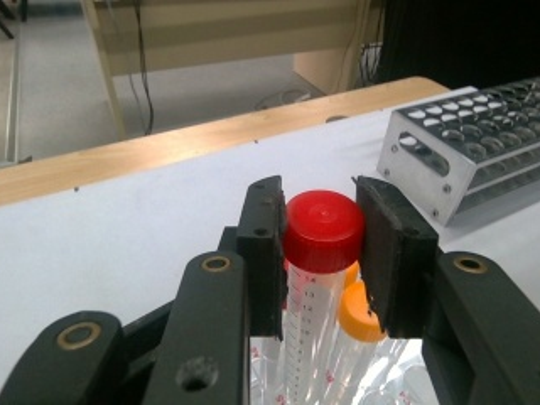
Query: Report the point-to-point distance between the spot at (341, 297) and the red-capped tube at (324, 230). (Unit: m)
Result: About 0.030m
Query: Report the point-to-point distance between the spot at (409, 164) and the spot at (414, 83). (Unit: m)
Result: About 0.361m
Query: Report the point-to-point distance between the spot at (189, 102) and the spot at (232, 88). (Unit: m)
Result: About 0.290m
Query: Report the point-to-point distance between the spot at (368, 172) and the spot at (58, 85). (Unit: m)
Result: About 2.285m
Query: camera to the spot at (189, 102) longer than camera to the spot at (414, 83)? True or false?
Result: True
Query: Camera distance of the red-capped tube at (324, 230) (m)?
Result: About 0.099m
